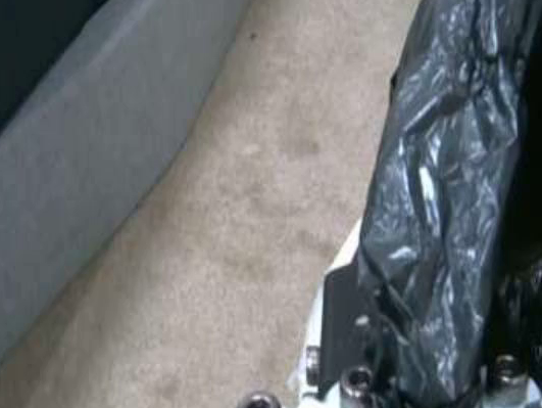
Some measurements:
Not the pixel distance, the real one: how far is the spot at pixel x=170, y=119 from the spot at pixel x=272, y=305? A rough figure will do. approximately 268 mm
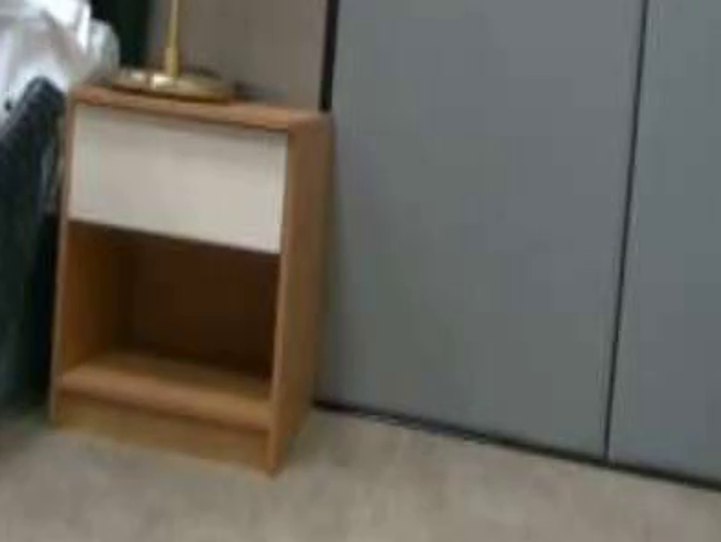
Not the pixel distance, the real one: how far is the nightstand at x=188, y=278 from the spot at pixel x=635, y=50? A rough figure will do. approximately 872 mm
